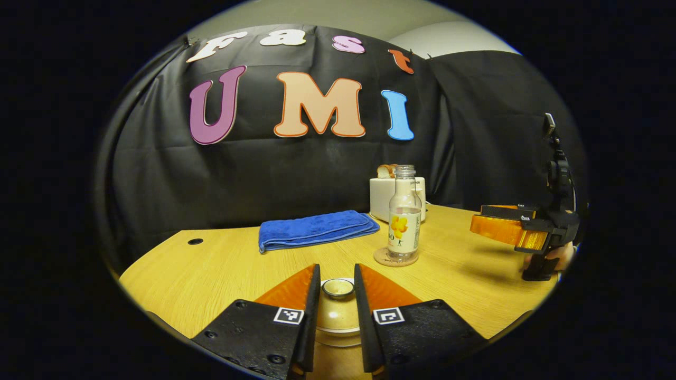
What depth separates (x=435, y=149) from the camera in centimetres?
78.0

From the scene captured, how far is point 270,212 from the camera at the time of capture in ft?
1.904

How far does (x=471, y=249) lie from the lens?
262 millimetres

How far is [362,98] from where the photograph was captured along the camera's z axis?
0.630 metres

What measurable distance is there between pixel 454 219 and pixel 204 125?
3.205 feet

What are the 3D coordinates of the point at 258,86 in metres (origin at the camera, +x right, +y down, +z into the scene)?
(-0.296, -0.459, 0.470)

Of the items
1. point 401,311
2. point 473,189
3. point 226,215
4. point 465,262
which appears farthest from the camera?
point 473,189

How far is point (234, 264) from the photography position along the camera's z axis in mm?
287

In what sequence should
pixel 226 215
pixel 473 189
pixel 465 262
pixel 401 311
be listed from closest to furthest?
pixel 401 311, pixel 465 262, pixel 226 215, pixel 473 189

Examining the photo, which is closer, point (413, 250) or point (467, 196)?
point (413, 250)

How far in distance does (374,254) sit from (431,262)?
122 millimetres

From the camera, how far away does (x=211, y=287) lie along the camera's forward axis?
0.604 ft

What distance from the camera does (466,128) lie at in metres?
0.649

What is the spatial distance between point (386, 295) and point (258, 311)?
0.264ft

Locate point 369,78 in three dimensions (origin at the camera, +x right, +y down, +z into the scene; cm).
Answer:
(15.7, -62.2, 62.5)

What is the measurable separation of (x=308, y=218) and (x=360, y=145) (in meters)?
0.385

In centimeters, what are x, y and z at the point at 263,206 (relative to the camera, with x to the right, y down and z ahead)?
(-26.2, 5.5, 56.8)

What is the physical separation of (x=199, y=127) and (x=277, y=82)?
0.350 meters

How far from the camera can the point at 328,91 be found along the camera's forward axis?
572mm

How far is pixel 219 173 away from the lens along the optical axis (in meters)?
0.489

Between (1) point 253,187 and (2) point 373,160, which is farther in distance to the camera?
(2) point 373,160

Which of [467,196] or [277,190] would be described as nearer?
[277,190]

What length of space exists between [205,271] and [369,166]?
0.680m
